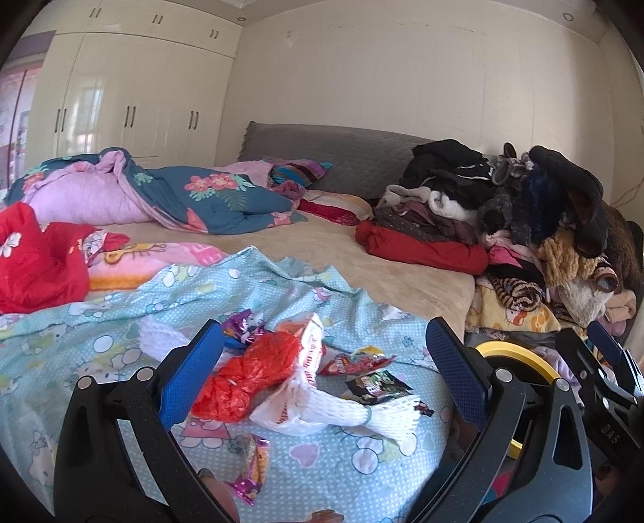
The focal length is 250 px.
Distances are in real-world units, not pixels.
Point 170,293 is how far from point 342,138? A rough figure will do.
1.64 metres
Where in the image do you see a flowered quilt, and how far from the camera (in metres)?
181,197, 0.83 metres
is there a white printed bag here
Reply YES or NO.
YES
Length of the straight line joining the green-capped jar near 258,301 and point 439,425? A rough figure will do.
I can't tell, because I don't see any green-capped jar.
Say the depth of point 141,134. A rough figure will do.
It's roughly 1.85 metres from the lens.
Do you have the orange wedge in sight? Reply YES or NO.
NO
